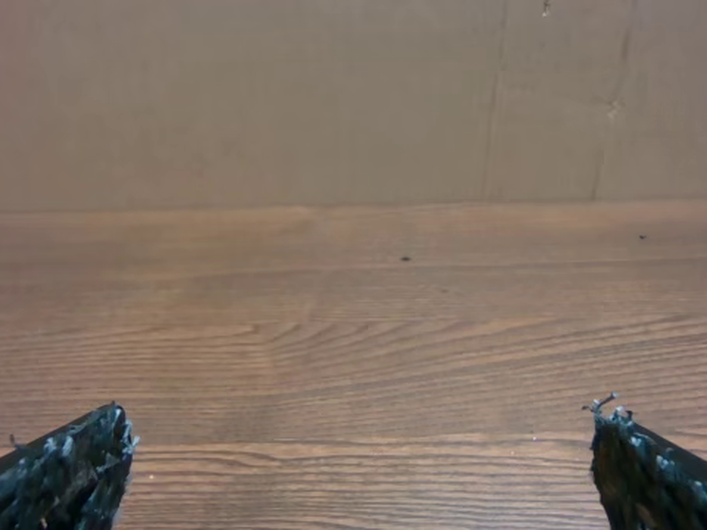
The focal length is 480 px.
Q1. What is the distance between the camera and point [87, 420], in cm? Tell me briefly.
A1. Point [87, 420] sits 8cm from the camera.

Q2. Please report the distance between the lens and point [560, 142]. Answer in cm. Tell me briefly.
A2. The range from the camera to point [560, 142] is 58cm.

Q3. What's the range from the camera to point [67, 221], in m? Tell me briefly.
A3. Along the camera's viewing axis, point [67, 221] is 0.61m out.

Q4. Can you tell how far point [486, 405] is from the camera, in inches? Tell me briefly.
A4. Relative to the camera, point [486, 405] sits at a depth of 13in.

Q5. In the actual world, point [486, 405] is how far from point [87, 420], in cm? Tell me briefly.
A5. From point [486, 405] to point [87, 420] it is 28cm.

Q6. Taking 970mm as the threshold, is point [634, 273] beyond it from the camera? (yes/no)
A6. no

